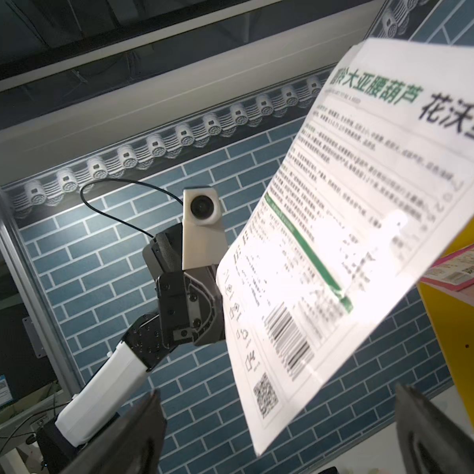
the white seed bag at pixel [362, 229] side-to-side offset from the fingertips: right by 32 millimeters
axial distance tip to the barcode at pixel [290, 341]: 26 millimeters
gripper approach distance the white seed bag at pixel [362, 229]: 28 millimeters
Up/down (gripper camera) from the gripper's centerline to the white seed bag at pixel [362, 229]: up
